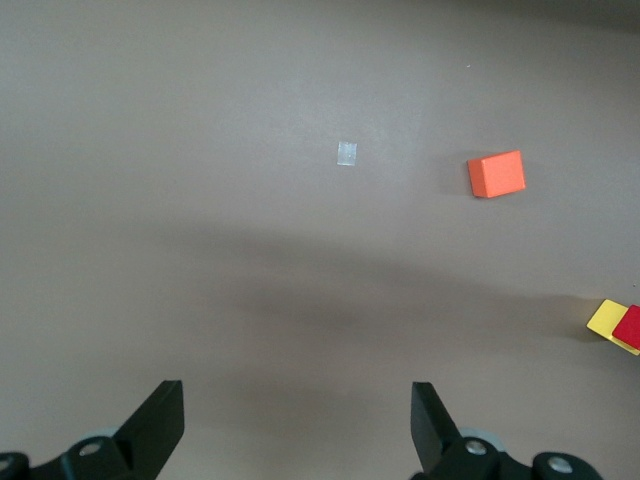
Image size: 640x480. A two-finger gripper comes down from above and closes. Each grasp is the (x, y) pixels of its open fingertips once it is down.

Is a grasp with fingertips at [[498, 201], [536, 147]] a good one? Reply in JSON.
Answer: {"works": false, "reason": "slips"}

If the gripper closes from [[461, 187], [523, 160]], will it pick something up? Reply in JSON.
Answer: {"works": true}

